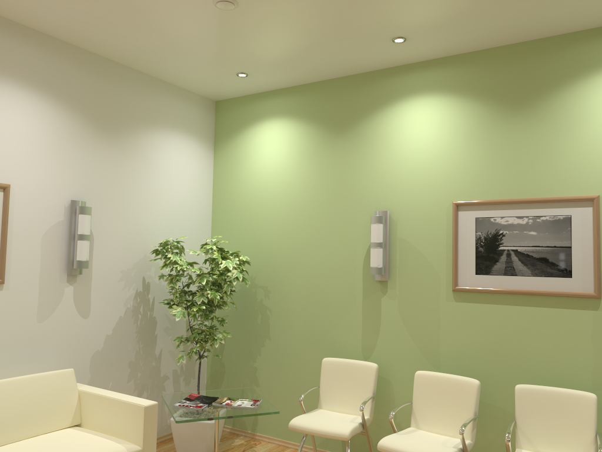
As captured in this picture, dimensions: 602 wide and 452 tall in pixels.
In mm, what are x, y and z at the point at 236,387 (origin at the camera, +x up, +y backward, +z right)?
(-1581, -5107, -631)

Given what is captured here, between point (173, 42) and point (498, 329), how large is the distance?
328cm

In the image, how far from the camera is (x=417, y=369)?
4142 millimetres

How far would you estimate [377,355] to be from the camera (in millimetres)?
4331

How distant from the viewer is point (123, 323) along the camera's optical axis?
4475 millimetres

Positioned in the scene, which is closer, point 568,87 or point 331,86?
point 568,87

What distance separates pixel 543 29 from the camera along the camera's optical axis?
3666 millimetres

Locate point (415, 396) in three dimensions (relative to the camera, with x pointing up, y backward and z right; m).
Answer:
(-1.27, -3.89, 0.85)

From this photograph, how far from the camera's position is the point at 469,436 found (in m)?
3.58

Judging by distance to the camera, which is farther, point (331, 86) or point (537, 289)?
point (331, 86)

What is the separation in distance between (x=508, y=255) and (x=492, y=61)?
149cm

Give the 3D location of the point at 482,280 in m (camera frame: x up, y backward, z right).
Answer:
(-0.41, -3.92, 1.37)

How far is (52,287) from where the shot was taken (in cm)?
394

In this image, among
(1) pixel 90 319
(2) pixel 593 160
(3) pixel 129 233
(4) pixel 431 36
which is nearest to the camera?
(2) pixel 593 160

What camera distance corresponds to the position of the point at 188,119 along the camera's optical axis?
517 centimetres

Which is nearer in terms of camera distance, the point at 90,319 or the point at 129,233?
the point at 90,319

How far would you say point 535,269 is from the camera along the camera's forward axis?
3.73 m

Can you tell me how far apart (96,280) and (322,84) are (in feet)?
8.58

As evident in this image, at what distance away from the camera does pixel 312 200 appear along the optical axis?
4.78 meters

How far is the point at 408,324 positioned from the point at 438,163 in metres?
1.32

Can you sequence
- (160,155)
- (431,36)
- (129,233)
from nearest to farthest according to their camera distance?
(431,36) → (129,233) → (160,155)

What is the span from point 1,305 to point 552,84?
419 cm

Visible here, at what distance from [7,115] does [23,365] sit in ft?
5.85
